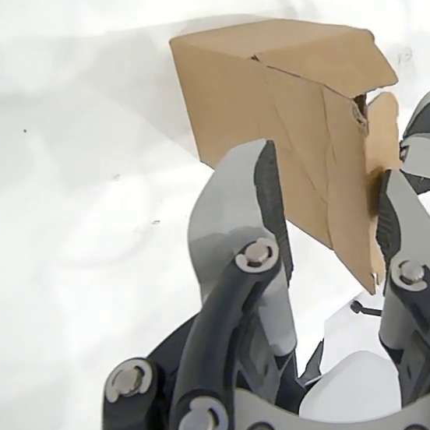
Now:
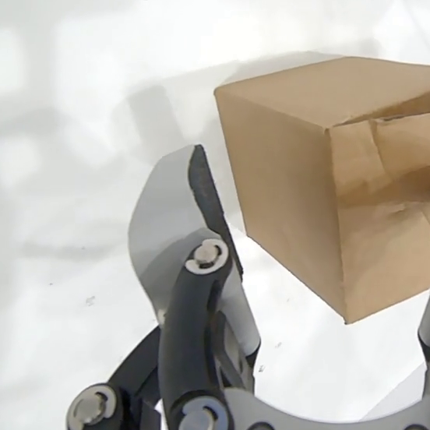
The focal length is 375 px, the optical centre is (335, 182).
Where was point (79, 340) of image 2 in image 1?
[100, 217]
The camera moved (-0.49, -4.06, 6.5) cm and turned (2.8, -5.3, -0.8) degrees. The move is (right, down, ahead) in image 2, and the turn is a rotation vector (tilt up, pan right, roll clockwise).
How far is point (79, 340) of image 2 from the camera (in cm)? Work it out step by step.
Same point in image 1: (100, 217)
Lens distortion: too large to triangulate
Depth ≈ 15.9 cm
